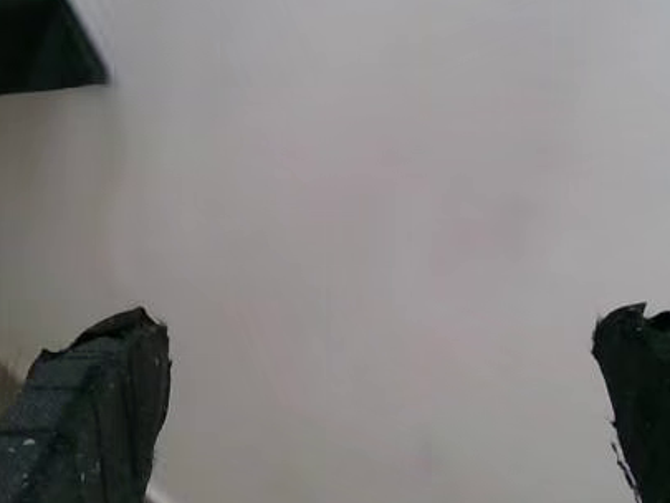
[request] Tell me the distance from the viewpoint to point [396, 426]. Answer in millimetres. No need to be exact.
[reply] 572
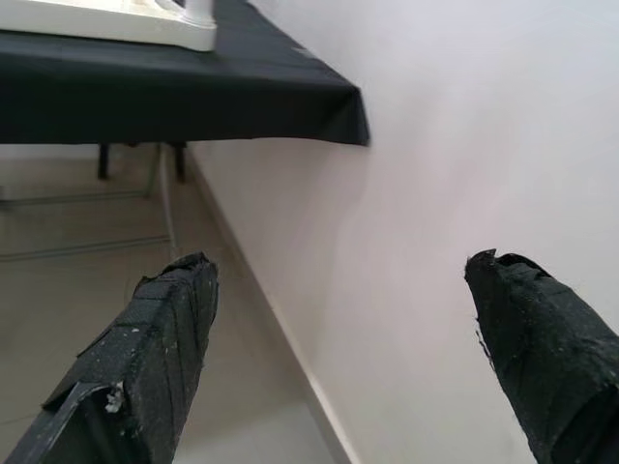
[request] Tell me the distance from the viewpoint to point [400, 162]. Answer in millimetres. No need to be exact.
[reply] 574
